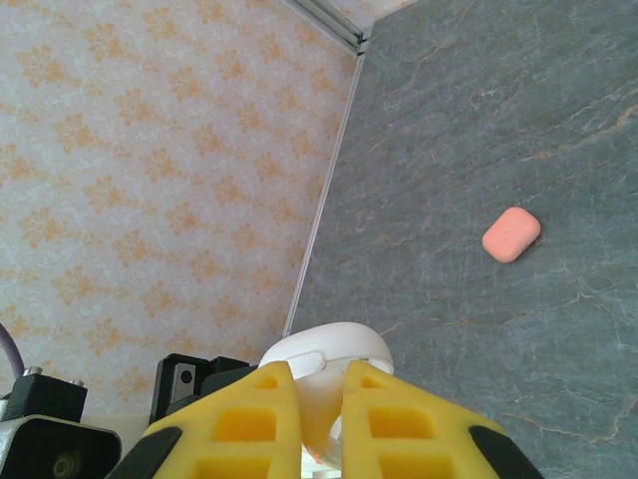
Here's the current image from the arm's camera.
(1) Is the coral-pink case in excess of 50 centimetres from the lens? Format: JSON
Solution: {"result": false}
